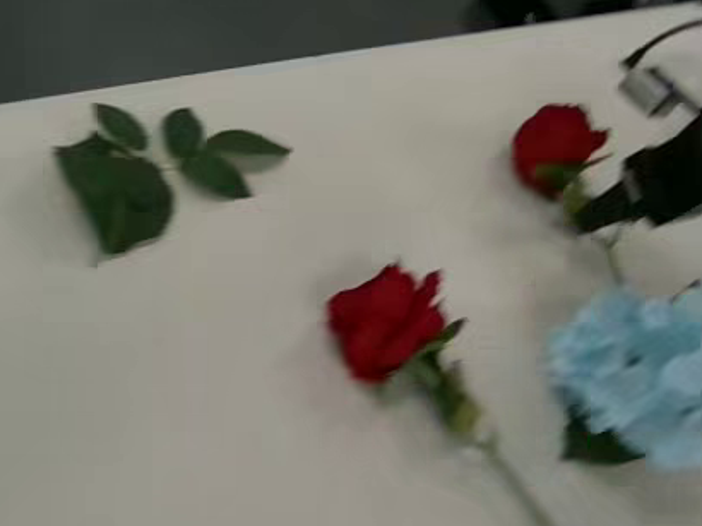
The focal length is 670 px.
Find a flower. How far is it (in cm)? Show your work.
Location: (550, 148)
Opposite edges: (522, 179), (585, 111)
Apparent size = sqrt((585 - 522)^2 + (179 - 111)^2) = 93 px
Physical size ≈ 8.6 cm
Depth = focal length * physical size / apparent size = 670 * 8.6 / 93 = 62.0 cm
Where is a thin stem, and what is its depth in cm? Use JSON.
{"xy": [493, 456], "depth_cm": 48.3}
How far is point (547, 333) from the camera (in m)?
0.571
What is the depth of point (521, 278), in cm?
59.4
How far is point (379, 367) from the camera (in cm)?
44.4
